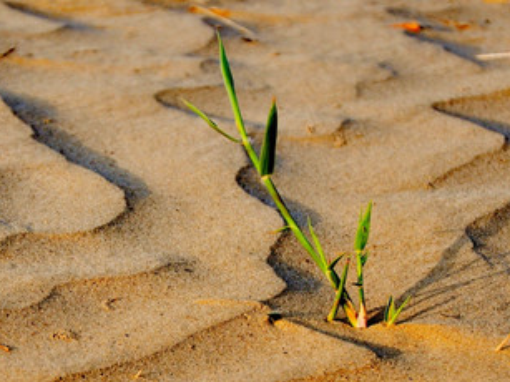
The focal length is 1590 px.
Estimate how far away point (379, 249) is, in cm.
107.4
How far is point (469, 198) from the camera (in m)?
1.142
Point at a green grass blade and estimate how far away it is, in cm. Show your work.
Pixel: (231, 88)
Edge pixels: (216, 32), (246, 142)
Size in the image = √((246 − 216)² + (142 − 32)²) = 114 px
Real size ≈ 6.6 cm
Distance from the camera = focal length × real size ÷ size in the image = 1590 × 6.6 ÷ 114 = 92.1 cm
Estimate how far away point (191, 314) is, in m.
0.981
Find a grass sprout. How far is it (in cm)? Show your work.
Pixel: (291, 225)
Edge pixels: (218, 32), (387, 324)
Size in the image = √((387 − 218)² + (324 − 32)²) = 337 px
Real size ≈ 20.7 cm
Distance from the camera = focal length × real size ÷ size in the image = 1590 × 20.7 ÷ 337 = 97.7 cm
